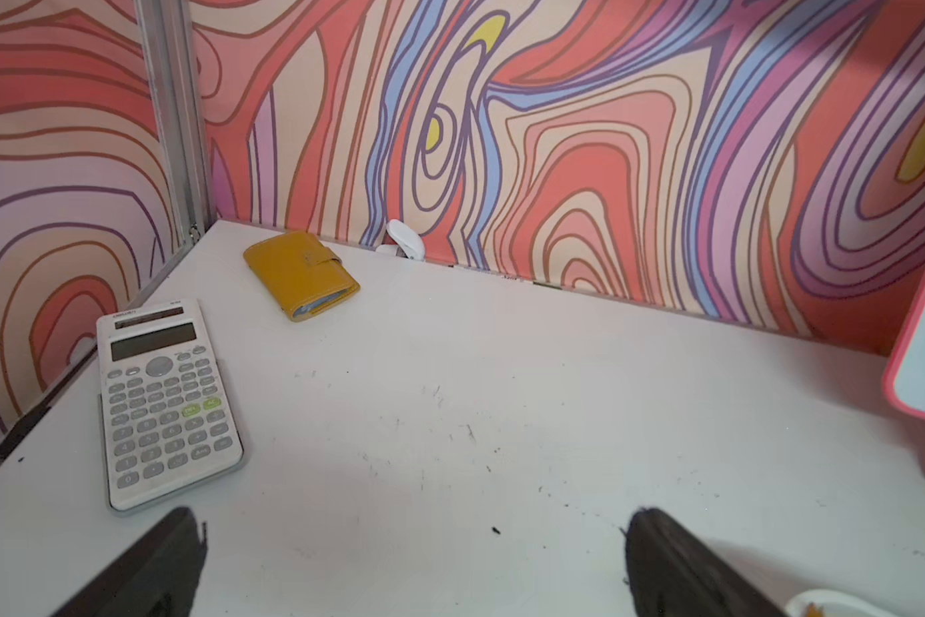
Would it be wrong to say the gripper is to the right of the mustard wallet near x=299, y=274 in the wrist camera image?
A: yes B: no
B
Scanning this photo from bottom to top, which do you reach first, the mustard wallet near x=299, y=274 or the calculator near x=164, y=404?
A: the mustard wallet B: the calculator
B
